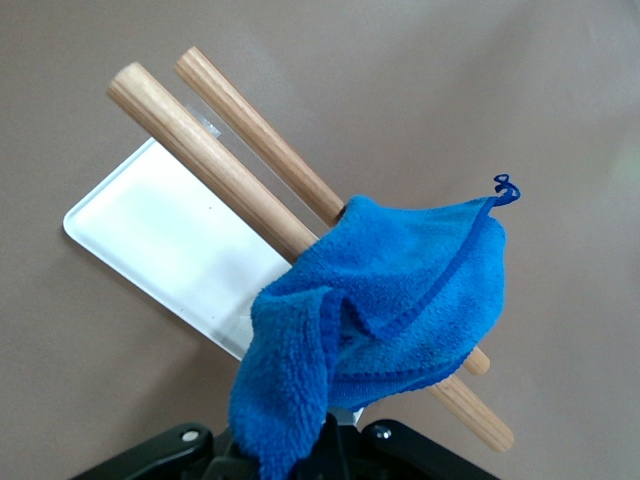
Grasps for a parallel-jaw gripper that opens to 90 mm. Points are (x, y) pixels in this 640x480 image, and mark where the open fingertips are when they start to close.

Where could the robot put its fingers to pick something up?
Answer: [[421, 434], [447, 373]]

